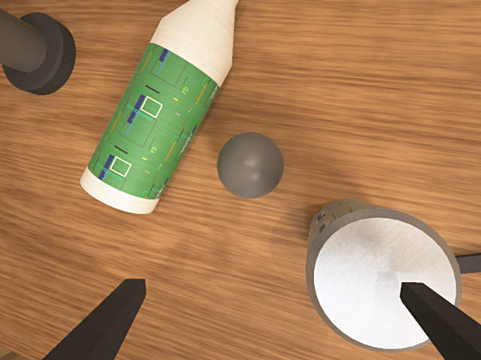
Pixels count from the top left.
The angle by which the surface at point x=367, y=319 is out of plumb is 90°.
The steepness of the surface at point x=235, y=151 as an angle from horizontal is 23°.
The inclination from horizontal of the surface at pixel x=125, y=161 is 21°.
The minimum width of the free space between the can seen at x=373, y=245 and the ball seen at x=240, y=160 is 4.0 centimetres.
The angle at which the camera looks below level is 75°.
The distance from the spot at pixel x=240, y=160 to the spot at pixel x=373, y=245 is 11.2 centimetres.
